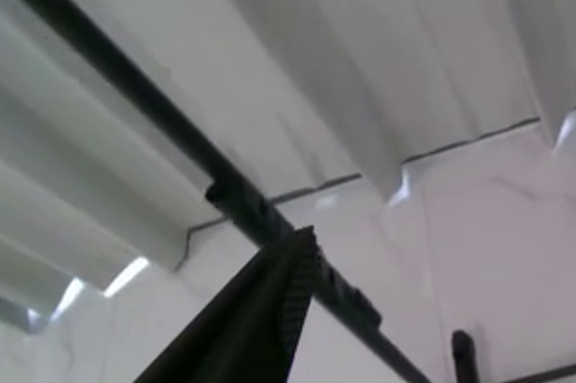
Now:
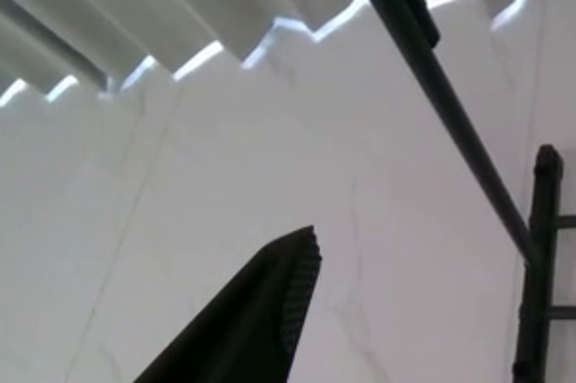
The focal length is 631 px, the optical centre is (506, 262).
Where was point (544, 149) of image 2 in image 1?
[456, 334]
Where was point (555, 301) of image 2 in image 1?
out of view
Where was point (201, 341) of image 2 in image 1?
on the gripper
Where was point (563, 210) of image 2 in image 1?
out of view
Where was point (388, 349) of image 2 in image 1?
out of view
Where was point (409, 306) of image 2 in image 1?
out of view
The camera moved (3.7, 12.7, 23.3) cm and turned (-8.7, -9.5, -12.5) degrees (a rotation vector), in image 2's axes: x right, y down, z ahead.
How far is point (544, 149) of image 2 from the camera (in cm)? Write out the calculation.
Match in image 1: (456, 334)
Lens distortion: small
Corrected for the turn = (456, 334) rotated by (8.7, 9.5, 12.5) degrees = (556, 237)
Disparity in y = 237 - 149 = 88 px
Pixels from centre = 237 - 262 = -25 px
Depth = (focal length × move down - pixels from centre × move ahead) / disparity = (631 × 12.7 - (-25) × 23.3) / 88 = (8013.7 - (-582.5)) / 88 = 8596.2 / 88 = 97.7 cm
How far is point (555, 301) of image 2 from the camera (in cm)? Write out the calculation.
Match in image 1: out of view, so can't triangulate
Depth by eye ≈ 88.9 cm
